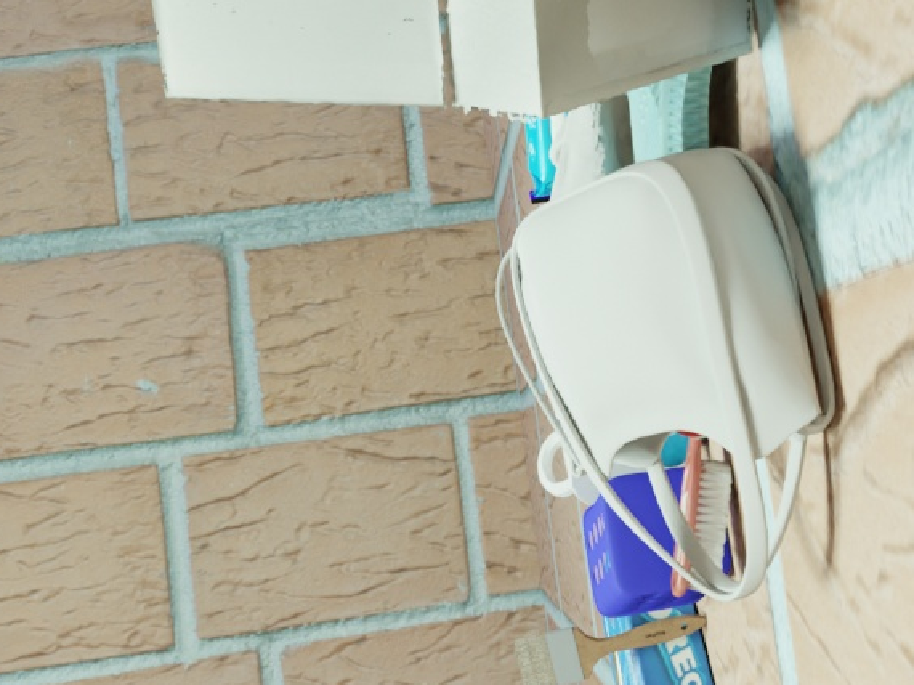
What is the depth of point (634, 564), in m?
0.985
